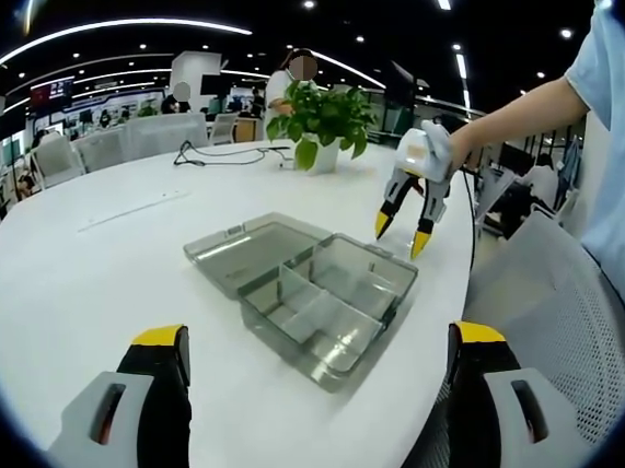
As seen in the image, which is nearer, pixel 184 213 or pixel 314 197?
pixel 184 213

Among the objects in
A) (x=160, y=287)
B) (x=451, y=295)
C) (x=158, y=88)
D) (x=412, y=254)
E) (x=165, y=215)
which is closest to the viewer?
(x=160, y=287)

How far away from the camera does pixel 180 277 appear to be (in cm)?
24.8

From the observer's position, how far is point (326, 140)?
25.64 inches

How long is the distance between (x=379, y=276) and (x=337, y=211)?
22.9 centimetres

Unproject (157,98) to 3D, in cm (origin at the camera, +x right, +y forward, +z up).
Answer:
(-357.7, 369.9, 303.6)

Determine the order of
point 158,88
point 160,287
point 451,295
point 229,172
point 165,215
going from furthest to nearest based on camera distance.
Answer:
point 158,88 → point 229,172 → point 165,215 → point 451,295 → point 160,287

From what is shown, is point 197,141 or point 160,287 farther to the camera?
point 197,141

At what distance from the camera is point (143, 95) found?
11.469 feet

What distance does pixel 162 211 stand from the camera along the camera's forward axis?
1.269ft

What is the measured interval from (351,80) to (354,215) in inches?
209.95

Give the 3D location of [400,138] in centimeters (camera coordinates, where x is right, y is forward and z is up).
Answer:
(78.4, 183.9, 85.5)

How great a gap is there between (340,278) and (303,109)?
55.4cm

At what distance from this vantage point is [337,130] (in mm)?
642

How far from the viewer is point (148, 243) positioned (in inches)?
11.57

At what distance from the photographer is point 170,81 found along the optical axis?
356.2 centimetres

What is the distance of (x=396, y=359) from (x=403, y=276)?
0.096 meters

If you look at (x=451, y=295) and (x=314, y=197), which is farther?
(x=314, y=197)

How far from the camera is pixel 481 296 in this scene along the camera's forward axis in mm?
268

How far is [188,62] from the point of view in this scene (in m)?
3.492

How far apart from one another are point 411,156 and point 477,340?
23.4cm

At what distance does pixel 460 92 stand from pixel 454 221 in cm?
524.7

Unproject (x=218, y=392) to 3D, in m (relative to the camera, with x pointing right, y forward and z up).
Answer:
(-0.075, 0.141, -0.126)
